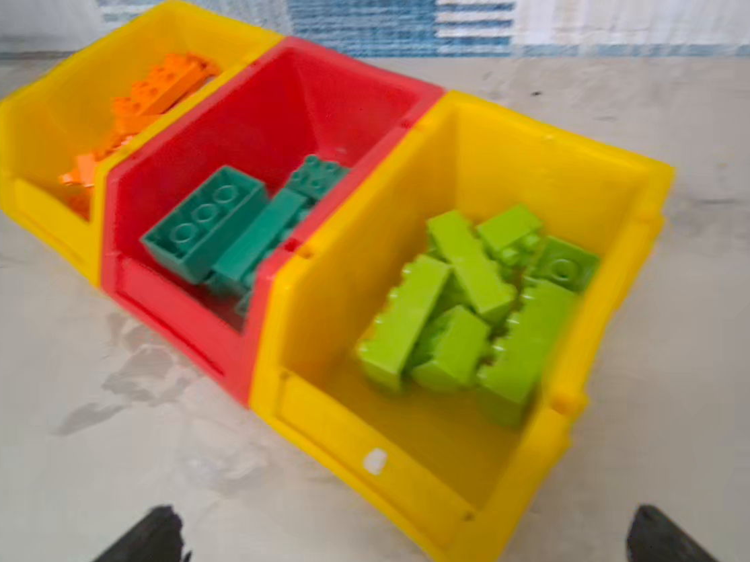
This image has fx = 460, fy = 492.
Query: Before I do anything, I need to know how wide the yellow bin at [597, 202] is. [centimetres]
Result: roughly 12.0 centimeters
Query: How far is it from the yellow bin at [597, 202] over to the red container at [306, 101], in centimetres?
Result: ~20.2 centimeters
Query: Nearer to camera: the red container, or the yellow bin at [597, 202]?
Result: The yellow bin is in front.
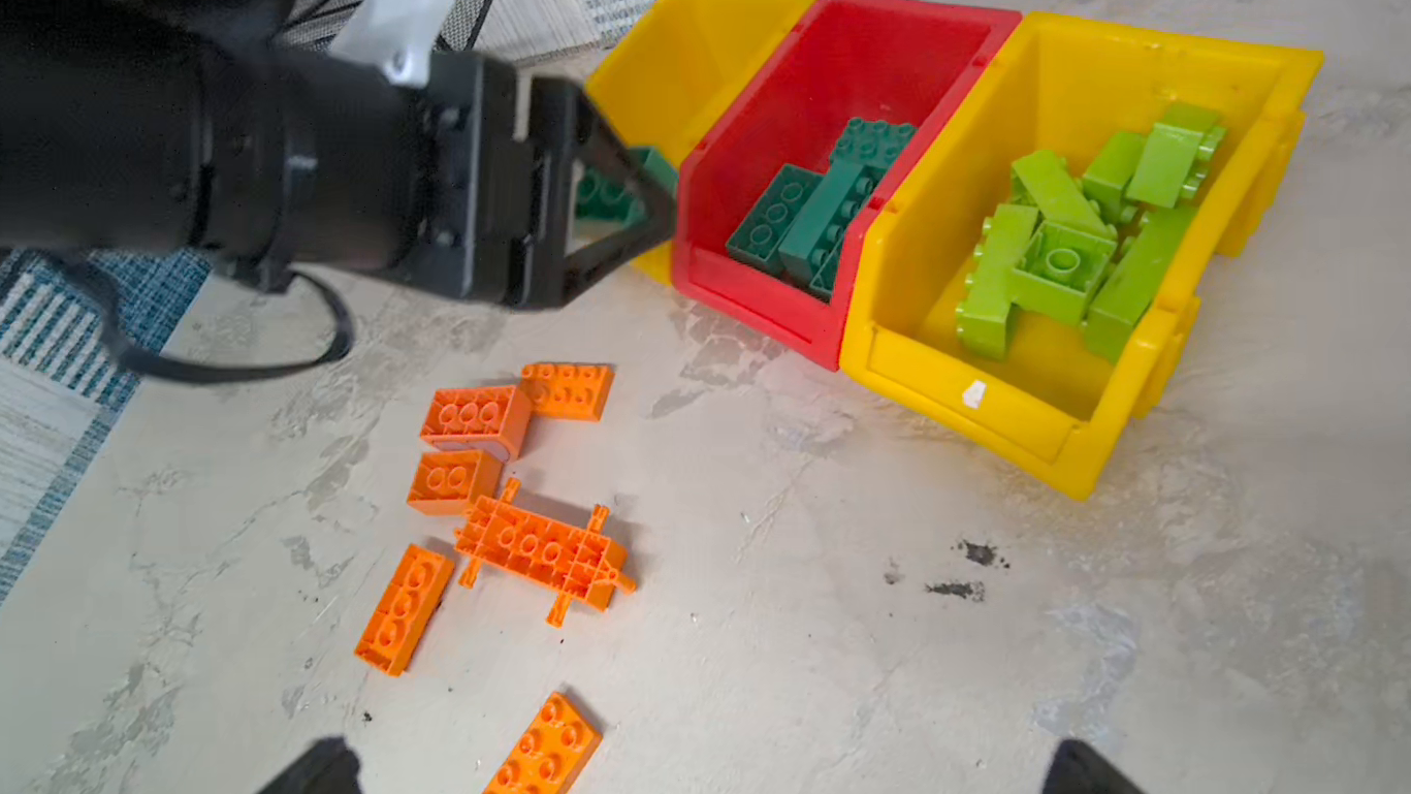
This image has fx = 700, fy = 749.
Query: How far is it from the yellow bin at [1080, 81] over to the orange brick at [543, 764], in centimetres?
Result: ~39.3 centimeters
